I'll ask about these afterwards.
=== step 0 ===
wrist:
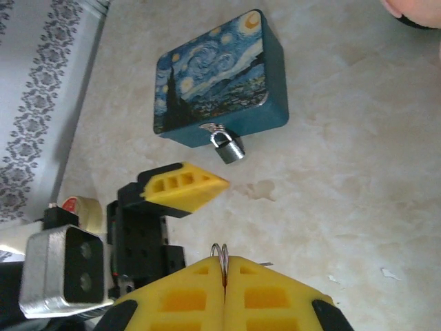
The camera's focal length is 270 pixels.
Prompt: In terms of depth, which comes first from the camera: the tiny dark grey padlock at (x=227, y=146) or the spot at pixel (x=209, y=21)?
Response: The tiny dark grey padlock at (x=227, y=146).

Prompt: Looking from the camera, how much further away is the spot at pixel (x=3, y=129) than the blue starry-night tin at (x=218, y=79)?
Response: 263 mm.

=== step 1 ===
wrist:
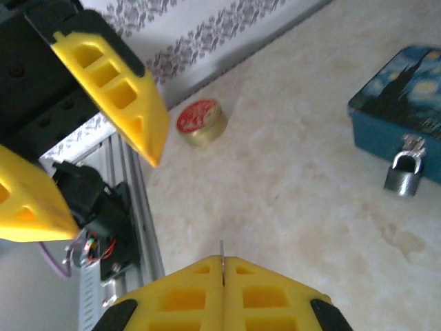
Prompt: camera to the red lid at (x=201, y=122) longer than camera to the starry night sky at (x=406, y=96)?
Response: Yes.

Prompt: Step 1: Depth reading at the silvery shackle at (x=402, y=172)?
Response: 299 mm.

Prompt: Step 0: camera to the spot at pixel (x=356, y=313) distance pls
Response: 266 mm.

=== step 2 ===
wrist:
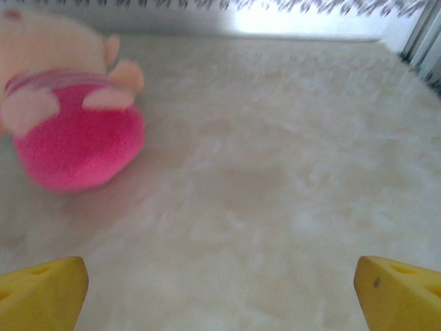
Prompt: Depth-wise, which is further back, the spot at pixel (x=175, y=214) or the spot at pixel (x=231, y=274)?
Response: The spot at pixel (x=175, y=214).

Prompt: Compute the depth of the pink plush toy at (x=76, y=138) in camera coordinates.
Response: 166 mm.

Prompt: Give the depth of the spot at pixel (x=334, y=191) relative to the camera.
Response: 213 mm.

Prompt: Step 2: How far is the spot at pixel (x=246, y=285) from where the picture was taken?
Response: 162 mm.

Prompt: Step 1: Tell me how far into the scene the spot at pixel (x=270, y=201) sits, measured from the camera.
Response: 388 mm.

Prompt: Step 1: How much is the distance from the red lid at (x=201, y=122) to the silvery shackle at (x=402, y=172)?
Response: 329 mm.

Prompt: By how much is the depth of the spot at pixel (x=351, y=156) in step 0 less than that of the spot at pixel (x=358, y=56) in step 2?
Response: 83 mm.

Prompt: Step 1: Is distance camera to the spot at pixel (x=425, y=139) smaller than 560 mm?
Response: Yes.

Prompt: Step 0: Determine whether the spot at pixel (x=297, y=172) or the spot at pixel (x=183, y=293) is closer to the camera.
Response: The spot at pixel (x=183, y=293).

